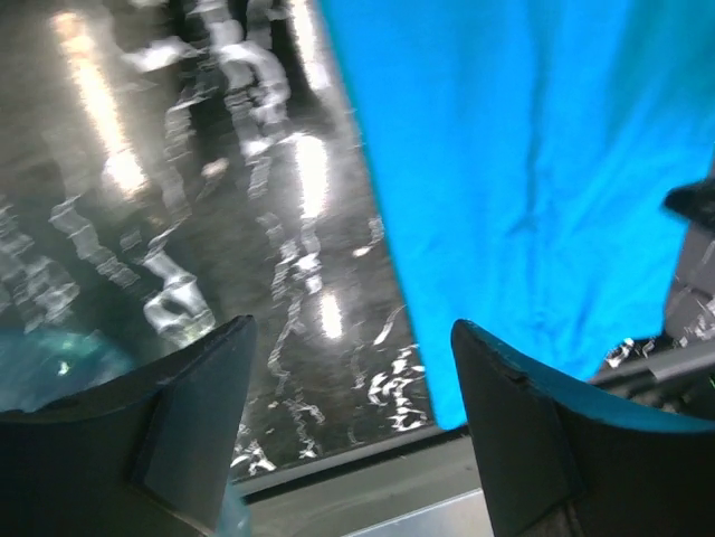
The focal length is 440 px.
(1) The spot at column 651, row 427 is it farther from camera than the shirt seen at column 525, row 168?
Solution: no
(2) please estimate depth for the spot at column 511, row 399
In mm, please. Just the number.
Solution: 95
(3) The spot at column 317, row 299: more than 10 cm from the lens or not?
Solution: yes
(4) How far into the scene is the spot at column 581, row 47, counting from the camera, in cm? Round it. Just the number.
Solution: 20
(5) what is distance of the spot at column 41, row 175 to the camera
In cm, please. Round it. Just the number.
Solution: 17
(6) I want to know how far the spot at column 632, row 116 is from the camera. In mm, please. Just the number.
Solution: 233
